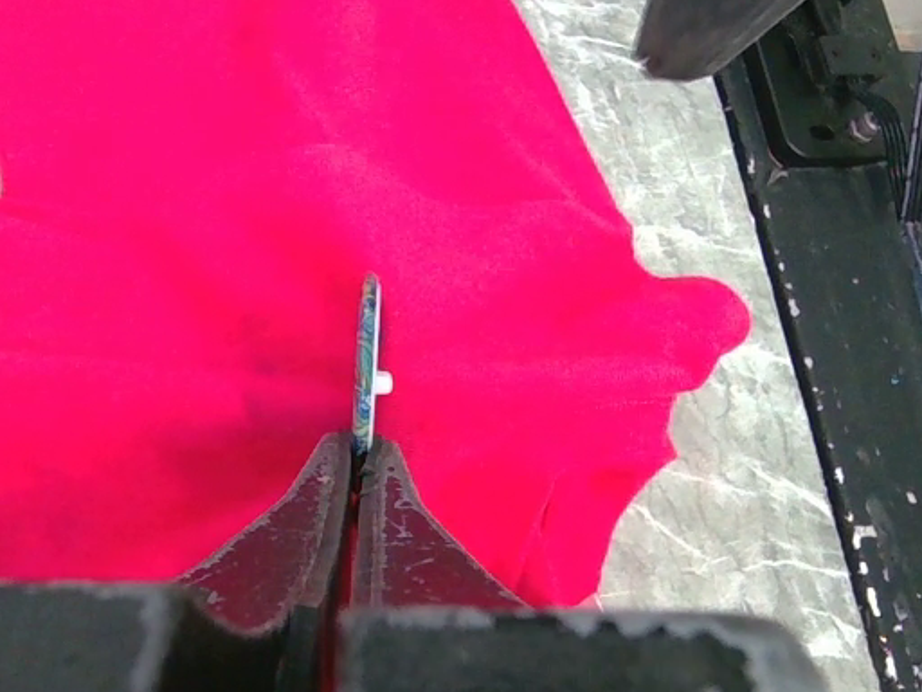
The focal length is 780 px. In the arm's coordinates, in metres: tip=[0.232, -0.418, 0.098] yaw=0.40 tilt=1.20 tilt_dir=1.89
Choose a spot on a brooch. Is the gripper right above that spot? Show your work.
Brooch: pixel (366, 352)
Going straight down, the gripper lands at: (320, 507)
Error right in the image: about -0.002 m
Error up in the image: about 0.019 m
Image right, in the arm's axes = (cos(yaw), sin(yaw)) = (cos(0.40), sin(0.40)) = (0.921, 0.389)
Image up, in the arm's axes = (-sin(yaw), cos(yaw)) = (-0.389, 0.921)
Move = error right * image right + error up * image up = -0.002 * (0.921, 0.389) + 0.019 * (-0.389, 0.921) = (-0.009, 0.017) m
New position = tip + move = (0.232, -0.418) + (-0.009, 0.017) = (0.223, -0.401) m
Distance to move = sqrt((-0.009)^2 + 0.017^2) = 0.019 m
Lined up (within 0.02 m)? 0.019 < 0.02, so yes
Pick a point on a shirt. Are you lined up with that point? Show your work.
Shirt: pixel (177, 199)
Going straight down, the gripper lands at: (320, 507)
Error right in the image: about -0.047 m
Error up in the image: about 0.088 m
Image right, in the arm's axes = (cos(yaw), sin(yaw)) = (cos(0.40), sin(0.40)) = (0.921, 0.389)
Image up, in the arm's axes = (-sin(yaw), cos(yaw)) = (-0.389, 0.921)
Move = error right * image right + error up * image up = -0.047 * (0.921, 0.389) + 0.088 * (-0.389, 0.921) = (-0.078, 0.063) m
New position = tip + move = (0.232, -0.418) + (-0.078, 0.063) = (0.154, -0.355) m
Distance to move = sqrt((-0.078)^2 + 0.063^2) = 0.100 m
Lined up (within 0.02 m)? 0.100 >= 0.02, so no
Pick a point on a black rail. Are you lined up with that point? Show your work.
Black rail: pixel (897, 379)
Going straight down, the gripper lands at: (320, 507)
Error right in the image: about 0.212 m
Error up in the image: about 0.055 m
Image right, in the arm's axes = (cos(yaw), sin(yaw)) = (cos(0.40), sin(0.40)) = (0.921, 0.389)
Image up, in the arm's axes = (-sin(yaw), cos(yaw)) = (-0.389, 0.921)
Move = error right * image right + error up * image up = 0.212 * (0.921, 0.389) + 0.055 * (-0.389, 0.921) = (0.174, 0.133) m
New position = tip + move = (0.232, -0.418) + (0.174, 0.133) = (0.406, -0.285) m
Distance to move = sqrt(0.174^2 + 0.133^2) = 0.219 m
Lined up (within 0.02 m)? 0.219 >= 0.02, so no
